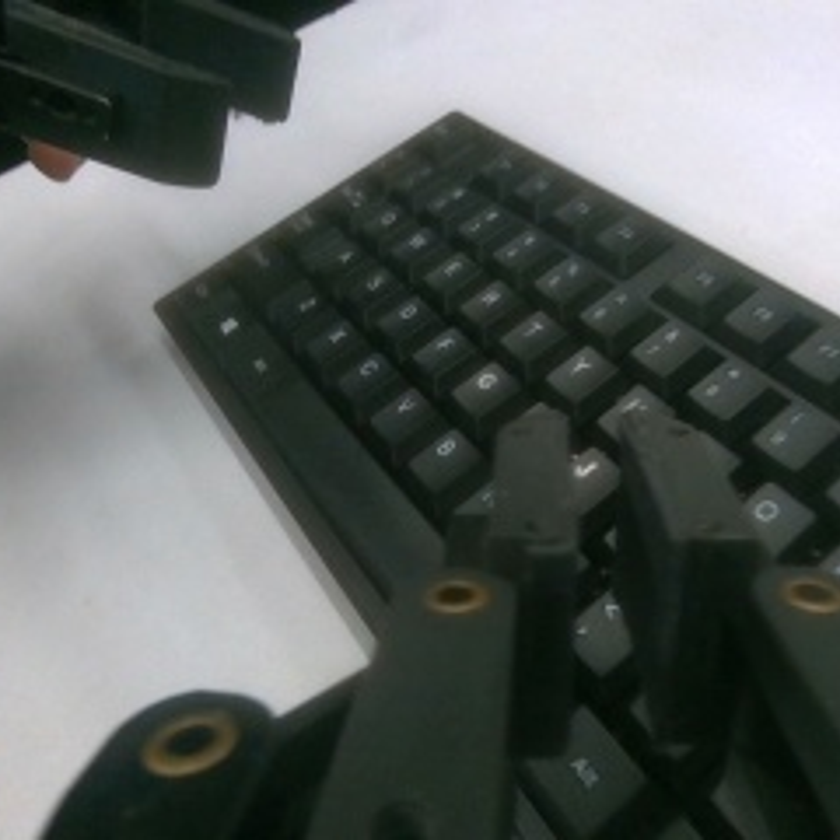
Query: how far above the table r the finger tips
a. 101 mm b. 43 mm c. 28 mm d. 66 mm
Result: d.
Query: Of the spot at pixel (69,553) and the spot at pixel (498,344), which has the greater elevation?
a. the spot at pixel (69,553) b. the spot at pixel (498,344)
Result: b.
